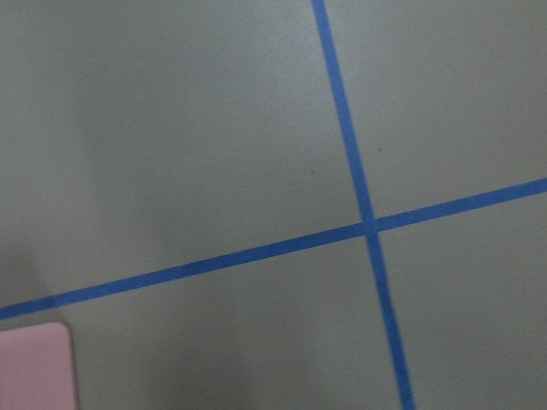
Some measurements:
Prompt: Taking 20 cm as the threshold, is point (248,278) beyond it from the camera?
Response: Yes.

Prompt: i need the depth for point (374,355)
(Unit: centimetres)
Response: ~29.8 cm.

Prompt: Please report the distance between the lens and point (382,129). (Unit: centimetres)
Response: ~31.6 cm.

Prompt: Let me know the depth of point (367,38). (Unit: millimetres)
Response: ~325 mm.

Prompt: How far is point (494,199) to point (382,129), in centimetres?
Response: ~10.1 cm.

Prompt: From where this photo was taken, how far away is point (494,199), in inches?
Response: ~12.0 in.

